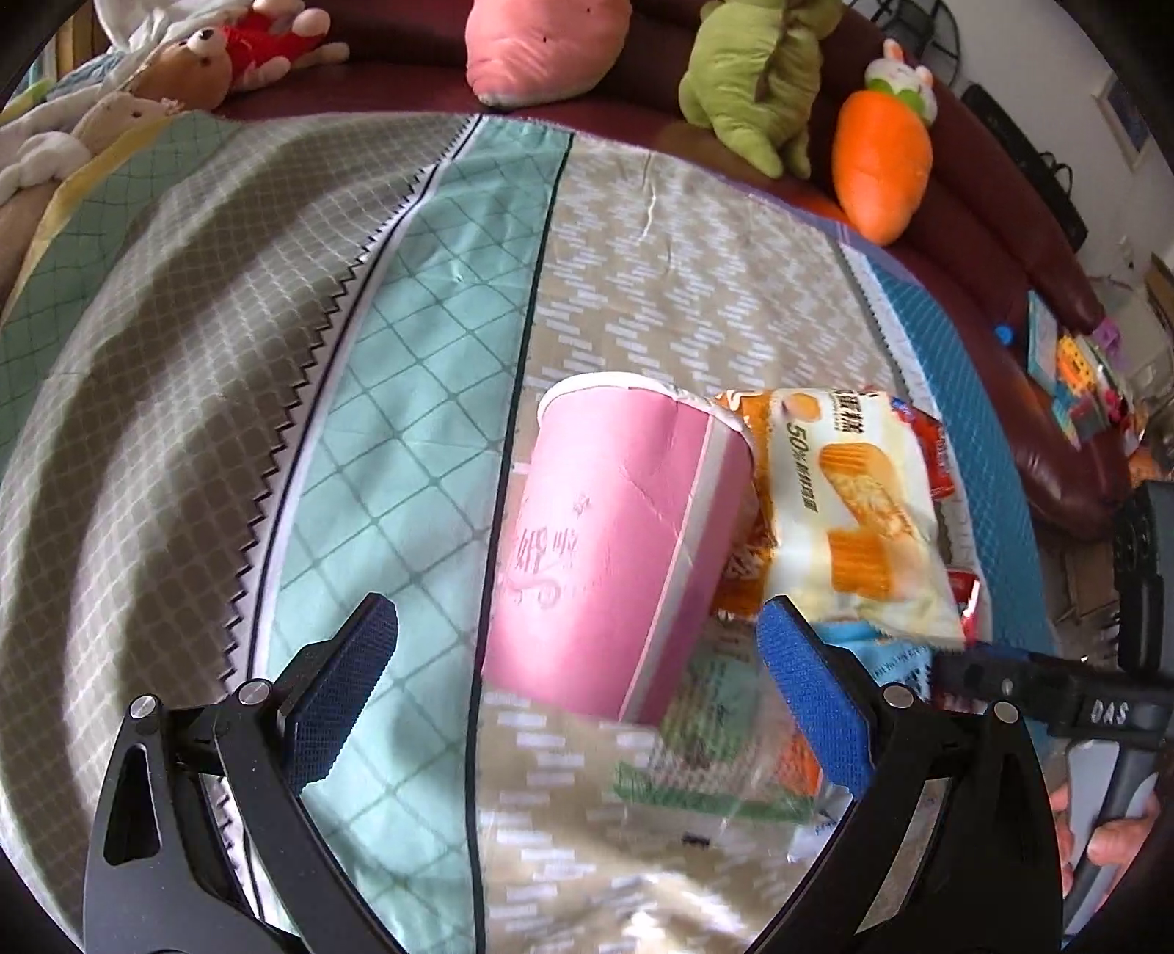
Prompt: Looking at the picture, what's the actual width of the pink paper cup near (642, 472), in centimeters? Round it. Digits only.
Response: 5

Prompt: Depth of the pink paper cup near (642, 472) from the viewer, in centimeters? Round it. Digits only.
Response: 10

